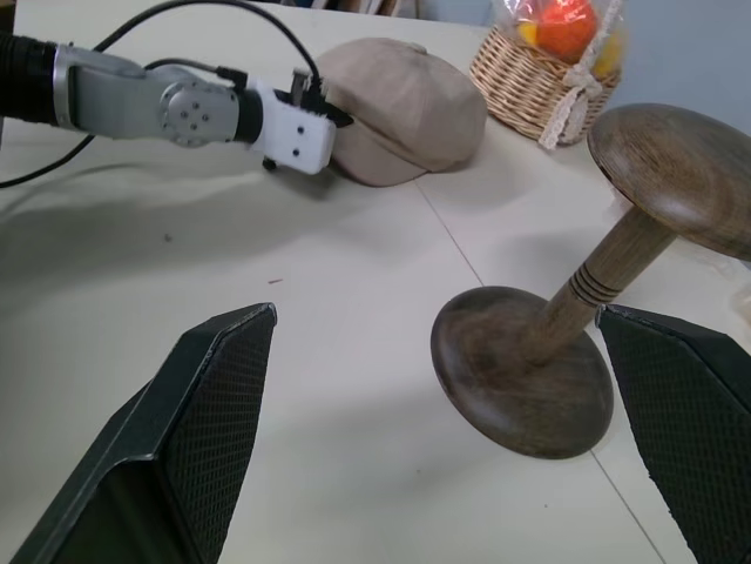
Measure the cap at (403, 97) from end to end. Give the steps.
True span: about 14.2 cm
Edges: (394, 40), (417, 176)
Apparent span = sqrt((417 - 394)^2 + (176 - 40)^2) = 138 px
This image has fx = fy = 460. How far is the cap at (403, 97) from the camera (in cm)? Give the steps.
Depth = focal length * true span / apparent span = 460 * 14.2 / 138 = 47.3 cm
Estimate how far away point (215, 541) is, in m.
0.07
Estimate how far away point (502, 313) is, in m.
0.39
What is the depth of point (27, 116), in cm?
29.8
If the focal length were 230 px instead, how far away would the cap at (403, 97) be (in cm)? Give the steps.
Depth = focal length * true span / apparent span = 230 * 14.2 / 138 = 23.7 cm
